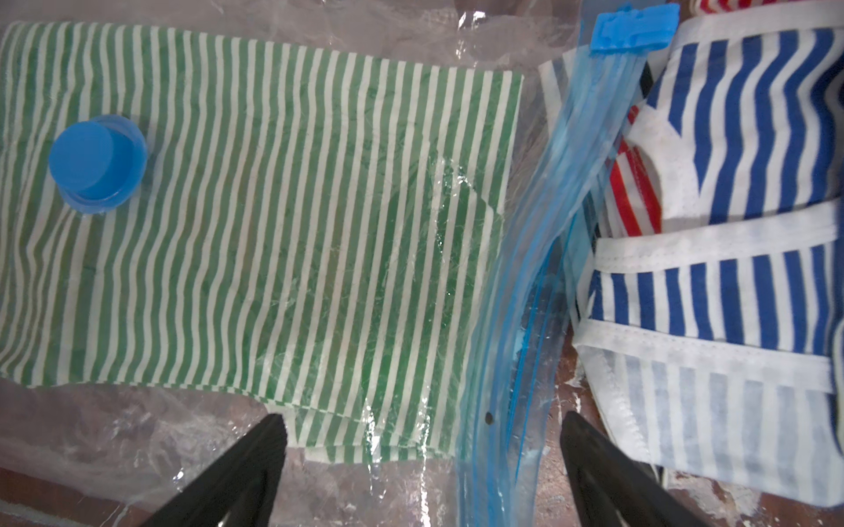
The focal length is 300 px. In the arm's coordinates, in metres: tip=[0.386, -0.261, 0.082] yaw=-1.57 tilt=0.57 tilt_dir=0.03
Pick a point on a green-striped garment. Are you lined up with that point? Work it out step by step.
Green-striped garment: at (274, 218)
Going straight down, the gripper lands at: (422, 373)
Error right in the picture: about -0.085 m
Error up in the picture: about 0.081 m
Picture right, in the arm's axes = (cos(yaw), sin(yaw)) = (cos(-1.57), sin(-1.57)) = (0.001, -1.000)
Picture up, in the arm's axes = (-sin(yaw), cos(yaw)) = (1.000, 0.001)
Move = error right * picture right + error up * picture up = -0.085 * (0.001, -1.000) + 0.081 * (1.000, 0.001) = (0.081, 0.085) m
New position = tip + move = (0.386, -0.261) + (0.081, 0.085) = (0.467, -0.176) m
Length of the move = sqrt(0.081^2 + 0.085^2) = 0.117 m
Lined up (within 0.02 m)? 0.117 >= 0.02, so no
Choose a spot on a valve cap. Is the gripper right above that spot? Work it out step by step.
Valve cap: at (95, 164)
Going straight down, the gripper lands at: (422, 373)
Error right in the picture: about -0.171 m
Error up in the picture: about 0.104 m
Picture right, in the arm's axes = (cos(yaw), sin(yaw)) = (cos(-1.57), sin(-1.57)) = (0.001, -1.000)
Picture up, in the arm's axes = (-sin(yaw), cos(yaw)) = (1.000, 0.001)
Move = error right * picture right + error up * picture up = -0.171 * (0.001, -1.000) + 0.104 * (1.000, 0.001) = (0.104, 0.171) m
New position = tip + move = (0.386, -0.261) + (0.104, 0.171) = (0.490, -0.090) m
Length of the move = sqrt(0.104^2 + 0.171^2) = 0.200 m
Lined up (within 0.02 m)? 0.200 >= 0.02, so no
